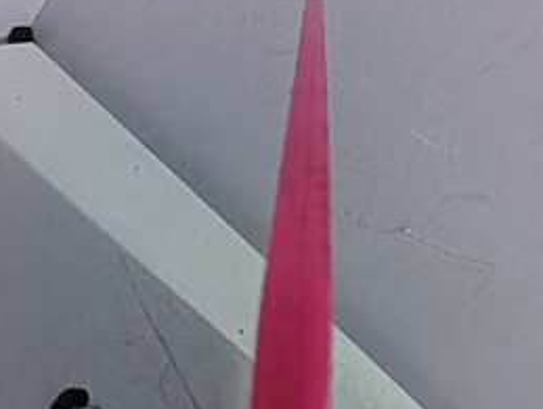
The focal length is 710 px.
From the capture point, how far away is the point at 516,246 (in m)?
0.663

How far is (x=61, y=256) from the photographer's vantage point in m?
0.492

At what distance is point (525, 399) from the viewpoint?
0.691 meters

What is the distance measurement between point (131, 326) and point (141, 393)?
6.0 cm

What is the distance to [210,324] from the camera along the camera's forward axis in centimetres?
55.3

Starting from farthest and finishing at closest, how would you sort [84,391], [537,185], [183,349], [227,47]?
[227,47] > [537,185] > [183,349] > [84,391]

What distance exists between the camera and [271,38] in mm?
692

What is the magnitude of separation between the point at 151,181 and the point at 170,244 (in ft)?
0.284

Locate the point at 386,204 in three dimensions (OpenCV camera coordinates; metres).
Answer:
(0.112, -0.001, 0.693)

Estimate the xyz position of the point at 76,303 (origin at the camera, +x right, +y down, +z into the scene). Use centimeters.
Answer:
(-13.1, 6.4, 46.3)

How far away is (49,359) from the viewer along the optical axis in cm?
40.7

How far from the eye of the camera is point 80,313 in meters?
0.460

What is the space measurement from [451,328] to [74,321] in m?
0.402

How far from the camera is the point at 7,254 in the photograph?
1.487ft

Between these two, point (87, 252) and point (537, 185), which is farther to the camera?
point (537, 185)

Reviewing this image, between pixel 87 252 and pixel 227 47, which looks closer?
pixel 87 252

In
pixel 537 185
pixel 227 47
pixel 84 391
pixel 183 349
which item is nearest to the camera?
pixel 84 391

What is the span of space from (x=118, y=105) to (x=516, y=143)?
1.349 feet

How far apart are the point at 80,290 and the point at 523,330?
43.8 centimetres

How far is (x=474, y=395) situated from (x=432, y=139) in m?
0.270

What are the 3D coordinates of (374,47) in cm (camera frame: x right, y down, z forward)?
(9.6, -15.0, 66.4)

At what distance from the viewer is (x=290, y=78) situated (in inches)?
27.41

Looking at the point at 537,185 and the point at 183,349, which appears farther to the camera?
the point at 537,185
